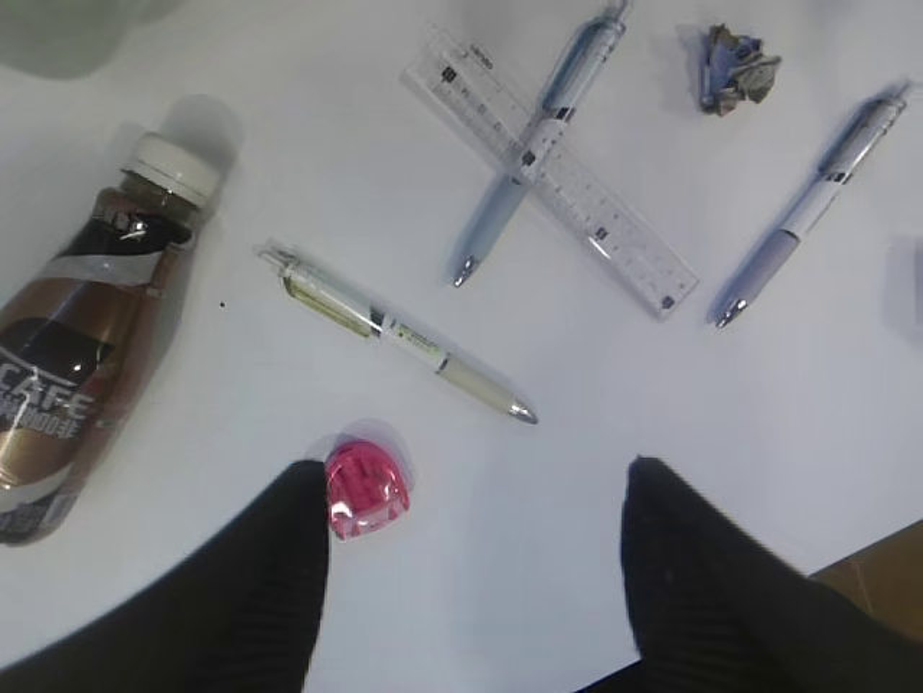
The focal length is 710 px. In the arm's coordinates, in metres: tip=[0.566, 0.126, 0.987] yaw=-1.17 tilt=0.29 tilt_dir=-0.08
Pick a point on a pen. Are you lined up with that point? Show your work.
Pen: at (397, 332)
Going straight down, the gripper lands at: (409, 340)
Error right in the image ≈ -0.005 m
Error up in the image ≈ 0.003 m
Image right, in the arm's axes = (cos(yaw), sin(yaw)) = (cos(-1.17), sin(-1.17)) = (0.390, -0.921)
Image up, in the arm's axes = (-sin(yaw), cos(yaw)) = (0.921, 0.390)
Move = error right × image right + error up × image up = -0.005 × (0.390, -0.921) + 0.003 × (0.921, 0.390) = (0.001, 0.006) m
Target = tip + move = (0.566, 0.126) + (0.001, 0.006) = (0.567, 0.132) m
Distance to move = √(0.001² + 0.006²) = 0.006 m
Lined up (within 0.02 m)? 0.006 < 0.02, so yes
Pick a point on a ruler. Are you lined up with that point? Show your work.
Ruler: at (555, 173)
Going straight down, the gripper lands at: (409, 340)
Error right in the image ≈ 0.067 m
Error up in the image ≈ 0.076 m
Image right, in the arm's axes = (cos(yaw), sin(yaw)) = (cos(-1.17), sin(-1.17)) = (0.390, -0.921)
Image up, in the arm's axes = (-sin(yaw), cos(yaw)) = (0.921, 0.390)
Move = error right × image right + error up × image up = 0.067 × (0.390, -0.921) + 0.076 × (0.921, 0.390) = (0.096, -0.032) m
Target = tip + move = (0.566, 0.126) + (0.096, -0.032) = (0.662, 0.094) m
Distance to move = √(0.096² + (-0.032)²) = 0.101 m
Lined up (within 0.02 m)? 0.101 ≥ 0.02, so no
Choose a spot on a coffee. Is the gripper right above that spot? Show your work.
Coffee: at (87, 376)
Going straight down, the gripper lands at: (409, 340)
Error right in the image ≈ -0.121 m
Error up in the image ≈ -0.006 m
Image right, in the arm's axes = (cos(yaw), sin(yaw)) = (cos(-1.17), sin(-1.17)) = (0.390, -0.921)
Image up, in the arm's axes = (-sin(yaw), cos(yaw)) = (0.921, 0.390)
Move = error right × image right + error up × image up = -0.121 × (0.390, -0.921) + (-0.006) × (0.921, 0.390) = (-0.053, 0.109) m
Target = tip + move = (0.566, 0.126) + (-0.053, 0.109) = (0.513, 0.235) m
Distance to move = √((-0.053)² + 0.109²) = 0.121 m
Lined up (within 0.02 m)? 0.121 ≥ 0.02, so no
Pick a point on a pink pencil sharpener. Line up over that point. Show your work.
Pink pencil sharpener: at (365, 488)
Going straight down, the gripper lands at: (409, 340)
Error right in the image ≈ -0.020 m
Error up in the image ≈ -0.067 m
Image right, in the arm's axes = (cos(yaw), sin(yaw)) = (cos(-1.17), sin(-1.17)) = (0.390, -0.921)
Image up, in the arm's axes = (-sin(yaw), cos(yaw)) = (0.921, 0.390)
Move = error right × image right + error up × image up = -0.020 × (0.390, -0.921) + (-0.067) × (0.921, 0.390) = (-0.070, -0.008) m
Target = tip + move = (0.566, 0.126) + (-0.070, -0.008) = (0.496, 0.118) m
Distance to move = √((-0.070)² + (-0.008)²) = 0.070 m
Lined up before the move (within 0.02 m)? 0.070 ≥ 0.02, so no
